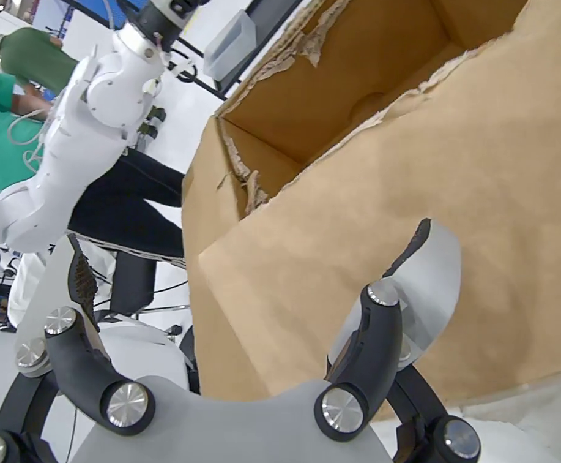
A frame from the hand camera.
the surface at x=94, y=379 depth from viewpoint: 6.3cm
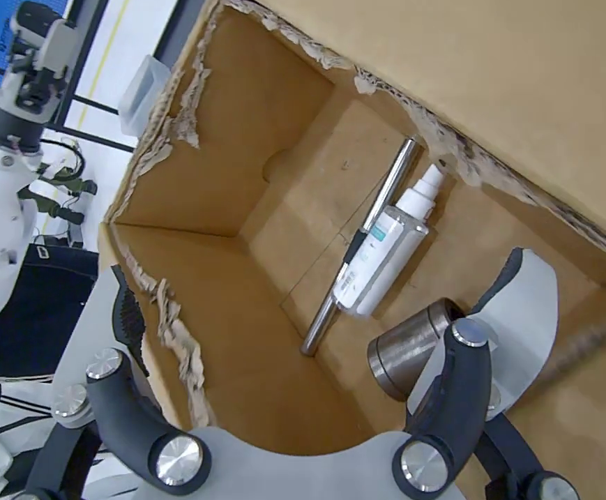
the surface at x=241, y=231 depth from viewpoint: 42.3cm
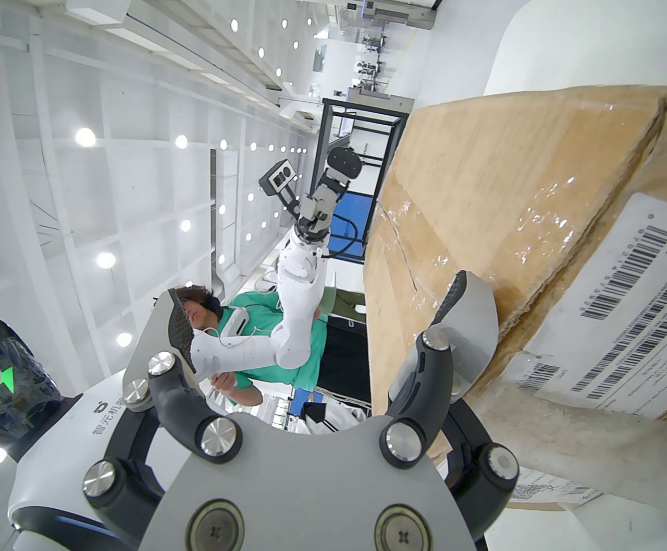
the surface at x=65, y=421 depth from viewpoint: 35.9cm
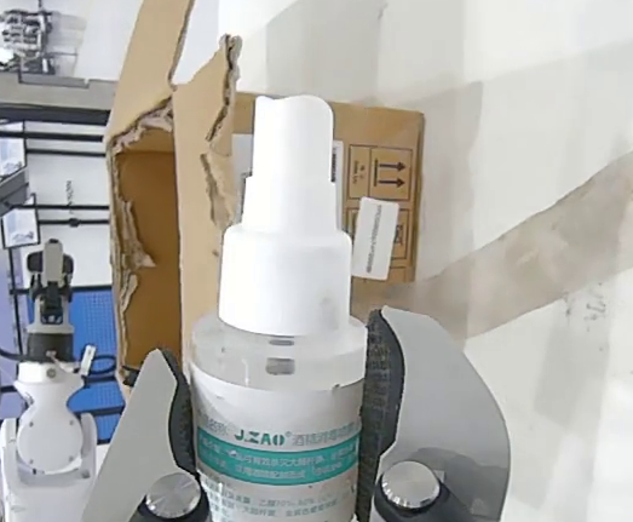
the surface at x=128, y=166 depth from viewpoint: 59.1cm
